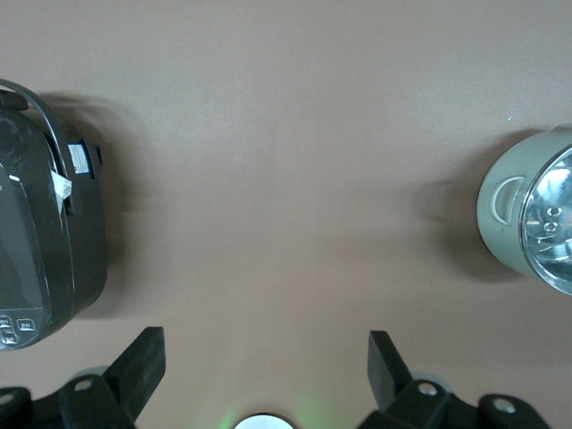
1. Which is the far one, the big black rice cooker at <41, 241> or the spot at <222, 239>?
The spot at <222, 239> is the farther one.
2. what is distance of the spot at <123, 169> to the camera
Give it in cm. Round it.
That's 62 centimetres.
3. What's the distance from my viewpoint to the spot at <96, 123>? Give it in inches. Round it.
24 inches, roughly.
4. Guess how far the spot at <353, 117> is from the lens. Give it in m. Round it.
Roughly 0.59 metres.
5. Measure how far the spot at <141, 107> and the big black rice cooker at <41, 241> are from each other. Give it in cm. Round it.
~27 centimetres
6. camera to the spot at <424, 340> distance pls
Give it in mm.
It's about 668 millimetres away.
